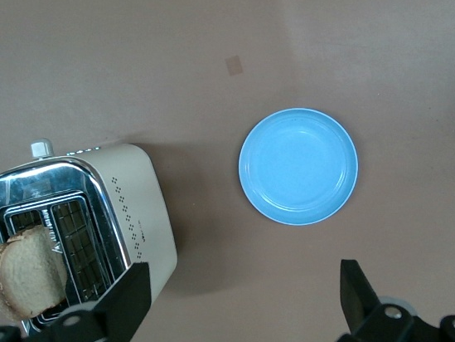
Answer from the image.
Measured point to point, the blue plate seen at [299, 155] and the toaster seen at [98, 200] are 30.9 cm apart.
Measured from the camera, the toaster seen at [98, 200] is 38.3 cm away.
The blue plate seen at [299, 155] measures 19.8 cm across.
